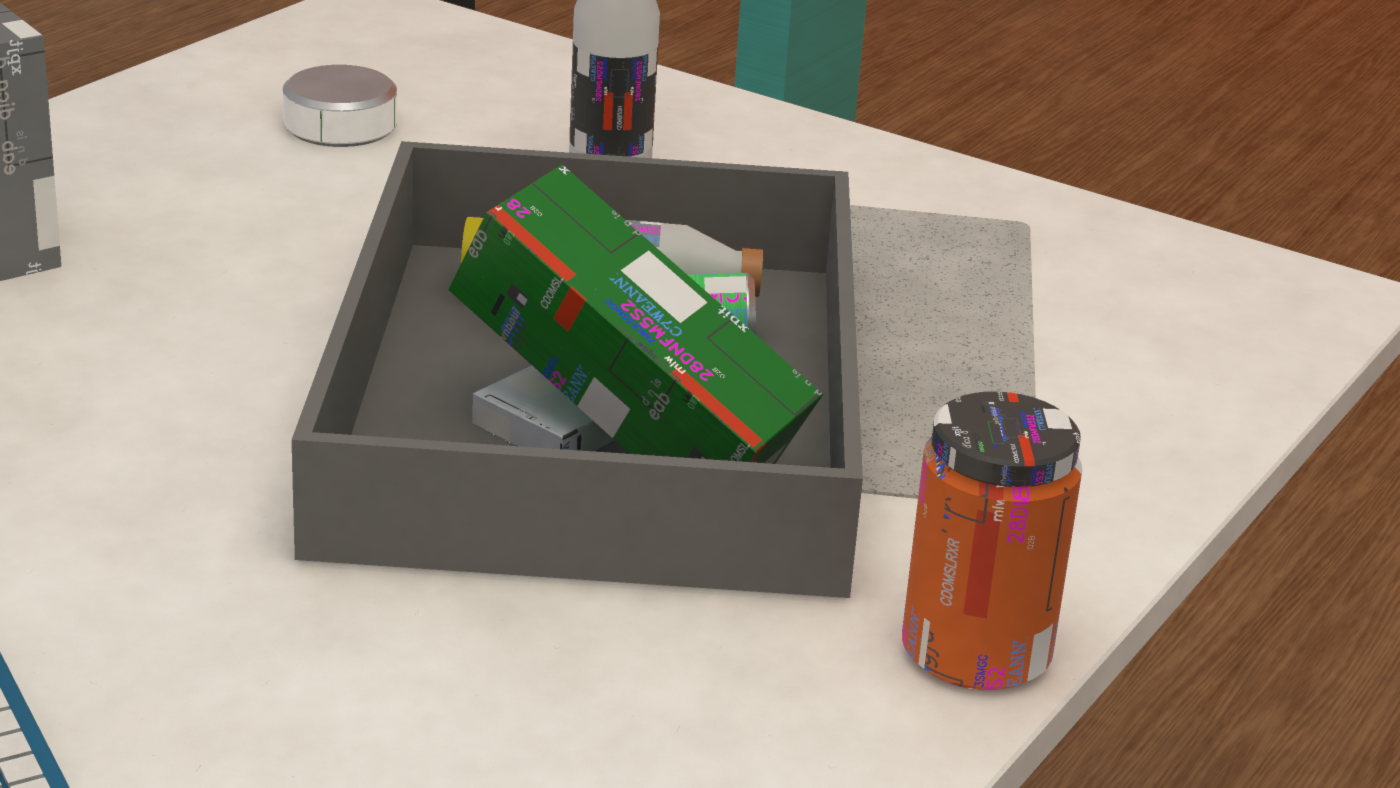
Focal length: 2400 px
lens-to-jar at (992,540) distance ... 4 feet.
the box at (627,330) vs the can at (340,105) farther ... The can.
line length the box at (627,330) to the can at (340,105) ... 2 feet.
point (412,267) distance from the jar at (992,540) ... 2 feet.
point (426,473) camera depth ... 4 feet.
